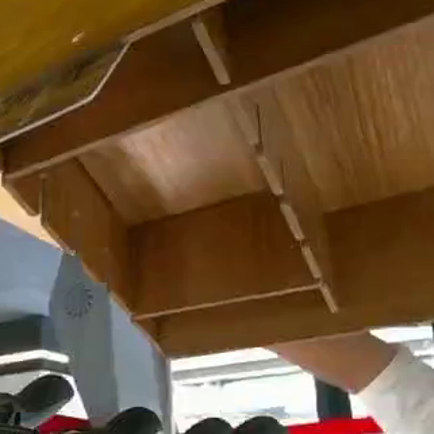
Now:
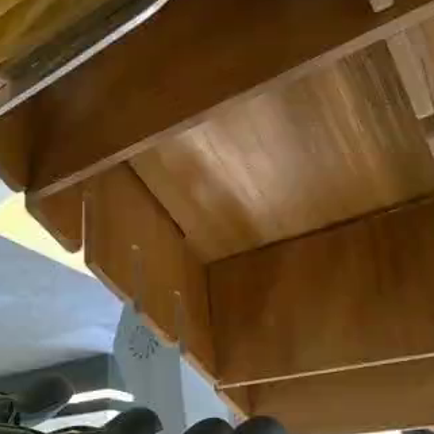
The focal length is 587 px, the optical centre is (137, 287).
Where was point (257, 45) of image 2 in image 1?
[157, 93]
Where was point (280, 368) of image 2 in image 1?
[177, 303]
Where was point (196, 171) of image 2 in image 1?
[122, 160]
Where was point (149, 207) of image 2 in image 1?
[87, 184]
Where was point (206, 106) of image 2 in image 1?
[125, 128]
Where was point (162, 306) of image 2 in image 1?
[95, 257]
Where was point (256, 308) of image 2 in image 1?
[162, 261]
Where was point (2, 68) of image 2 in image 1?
out of view
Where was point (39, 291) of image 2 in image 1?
out of view
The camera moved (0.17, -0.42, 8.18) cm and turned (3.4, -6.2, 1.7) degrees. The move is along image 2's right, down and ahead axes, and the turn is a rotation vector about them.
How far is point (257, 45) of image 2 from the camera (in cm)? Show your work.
Same point in image 1: (157, 93)
Lens distortion: small
With the camera's turn undone = (157, 93) rotated by (-3.4, 6.2, -1.7) degrees = (215, 128)
Shift in y = 128 − 45 = 83 px
Pixels from centre = 128 − 287 = -159 px
Depth = (focal length × move down − pixels from centre × move ahead) ÷ shift = (587 × (-0.42) − (-159) × 8.18) ÷ 83 = (-246.54 − (-1300.62)) ÷ 83 = 1054.08 ÷ 83 = 12.7 cm
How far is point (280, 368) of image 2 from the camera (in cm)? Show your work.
Same point in image 1: (177, 303)
Lens distortion: small
With the camera's turn undone = (177, 303) rotated by (-3.4, 6.2, -1.7) degrees = (243, 336)
Shift in x = 243 − 280 = -37 px
Pixels from centre = 243 − 137 = 106 px
Depth = (focal length × move right − pixels from centre × move ahead) ÷ shift = (587 × 0.17 − 106 × 8.18) ÷ (-37) = (99.79 − 867.08) ÷ (-37) = -767.29 ÷ (-37) = 20.7 cm
